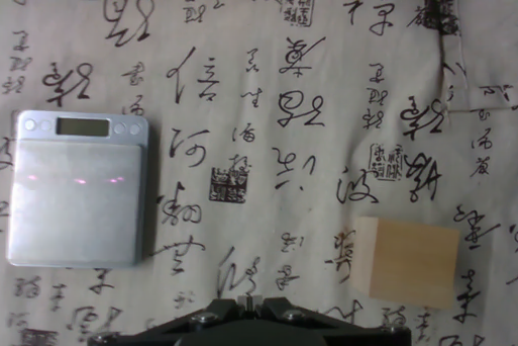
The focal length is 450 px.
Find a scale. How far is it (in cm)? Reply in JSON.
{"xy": [81, 151], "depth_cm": 36.9}
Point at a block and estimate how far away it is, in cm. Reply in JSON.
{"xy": [404, 254], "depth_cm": 32.5}
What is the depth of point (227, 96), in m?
0.387
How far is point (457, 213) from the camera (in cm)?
38.2
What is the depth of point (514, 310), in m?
0.378
